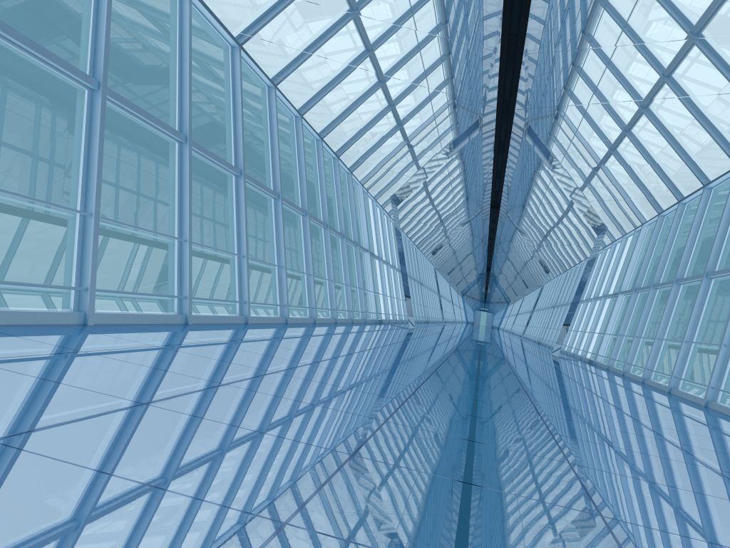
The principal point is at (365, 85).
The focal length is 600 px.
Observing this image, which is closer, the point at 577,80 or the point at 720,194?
the point at 577,80

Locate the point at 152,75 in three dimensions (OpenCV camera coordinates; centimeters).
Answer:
(-1479, -73, 4210)

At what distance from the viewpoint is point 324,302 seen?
27.3 meters

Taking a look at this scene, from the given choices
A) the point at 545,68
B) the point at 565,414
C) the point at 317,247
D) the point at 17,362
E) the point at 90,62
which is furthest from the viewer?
the point at 317,247

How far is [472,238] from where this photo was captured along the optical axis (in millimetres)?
24525

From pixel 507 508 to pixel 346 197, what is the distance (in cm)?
3262

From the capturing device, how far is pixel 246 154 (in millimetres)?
33856

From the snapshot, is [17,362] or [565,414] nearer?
[17,362]

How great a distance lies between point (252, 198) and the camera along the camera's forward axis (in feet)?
102

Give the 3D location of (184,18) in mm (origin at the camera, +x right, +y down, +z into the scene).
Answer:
(-2624, -984, 8798)

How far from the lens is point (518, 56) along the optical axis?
7.35 m

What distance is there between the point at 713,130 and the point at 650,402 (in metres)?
4.36

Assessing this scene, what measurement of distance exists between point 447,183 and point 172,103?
2837 cm

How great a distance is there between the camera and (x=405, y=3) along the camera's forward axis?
264 inches

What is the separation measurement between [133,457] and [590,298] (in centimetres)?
2015

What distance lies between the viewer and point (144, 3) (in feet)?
151

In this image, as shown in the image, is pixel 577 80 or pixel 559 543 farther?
pixel 577 80

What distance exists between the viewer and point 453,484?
2428 millimetres

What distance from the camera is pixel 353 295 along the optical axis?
3050 centimetres

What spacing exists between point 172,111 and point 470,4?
35849 mm

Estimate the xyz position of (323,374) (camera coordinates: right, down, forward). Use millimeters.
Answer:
(-344, 2379, 4981)

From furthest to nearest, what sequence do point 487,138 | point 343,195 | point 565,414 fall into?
point 343,195 → point 487,138 → point 565,414

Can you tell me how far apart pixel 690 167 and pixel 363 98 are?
6.95 m
